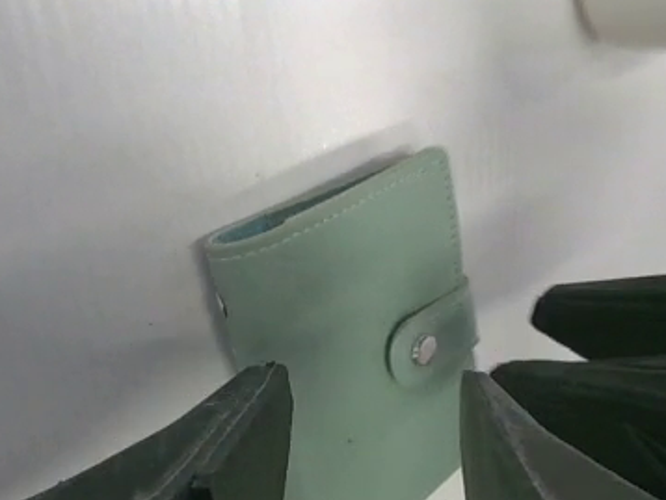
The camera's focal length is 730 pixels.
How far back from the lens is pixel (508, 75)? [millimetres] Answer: roughly 245mm
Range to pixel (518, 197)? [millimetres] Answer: roughly 263mm
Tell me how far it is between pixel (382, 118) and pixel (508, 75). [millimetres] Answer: roughly 61mm
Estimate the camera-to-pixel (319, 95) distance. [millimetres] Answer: roughly 194mm
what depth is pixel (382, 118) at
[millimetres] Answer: roughly 210mm
